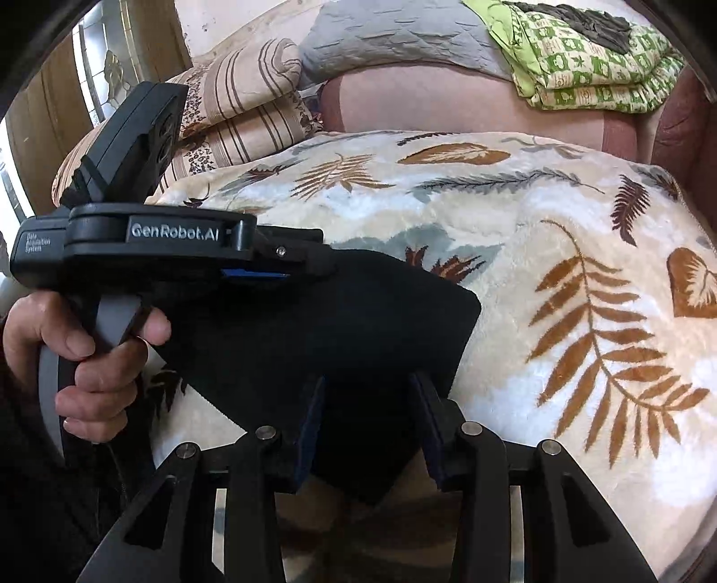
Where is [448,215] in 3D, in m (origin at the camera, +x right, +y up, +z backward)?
(0.071, 0.081, -0.222)

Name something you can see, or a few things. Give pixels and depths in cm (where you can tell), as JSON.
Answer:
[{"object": "folded green patterned quilt", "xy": [583, 63]}, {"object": "black fabric pants", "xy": [323, 323], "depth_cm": 14.5}]

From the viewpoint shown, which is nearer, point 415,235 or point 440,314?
point 440,314

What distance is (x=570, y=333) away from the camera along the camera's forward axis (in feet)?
0.403

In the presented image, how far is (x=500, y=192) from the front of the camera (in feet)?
0.800

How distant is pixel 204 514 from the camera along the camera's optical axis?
0.165 ft

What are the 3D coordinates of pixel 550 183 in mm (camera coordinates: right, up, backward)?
(201, 137, -229)

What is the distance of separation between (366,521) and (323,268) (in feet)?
0.430

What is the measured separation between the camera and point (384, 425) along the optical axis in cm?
11.5

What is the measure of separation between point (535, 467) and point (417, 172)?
316 mm

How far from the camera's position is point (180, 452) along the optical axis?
0.202 ft

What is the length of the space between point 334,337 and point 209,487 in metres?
0.094

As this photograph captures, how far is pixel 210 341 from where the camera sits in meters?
0.151

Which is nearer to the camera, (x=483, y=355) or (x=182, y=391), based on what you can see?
(x=483, y=355)

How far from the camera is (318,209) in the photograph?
26.9cm

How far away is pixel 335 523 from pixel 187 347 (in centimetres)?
13.9

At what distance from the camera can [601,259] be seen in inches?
5.98

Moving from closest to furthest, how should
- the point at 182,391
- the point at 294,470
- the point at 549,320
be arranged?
the point at 294,470
the point at 549,320
the point at 182,391
